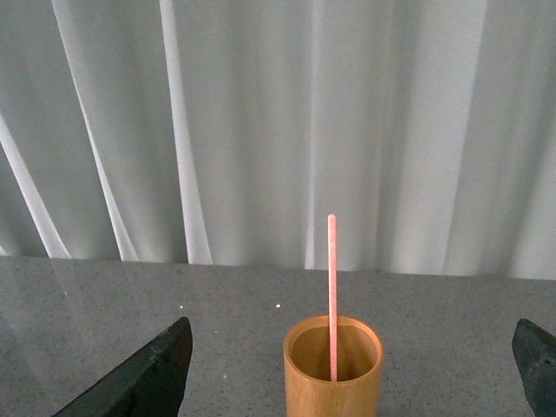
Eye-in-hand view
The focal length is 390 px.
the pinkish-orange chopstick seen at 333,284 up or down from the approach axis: down
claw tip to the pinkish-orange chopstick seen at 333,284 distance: 24.4 cm
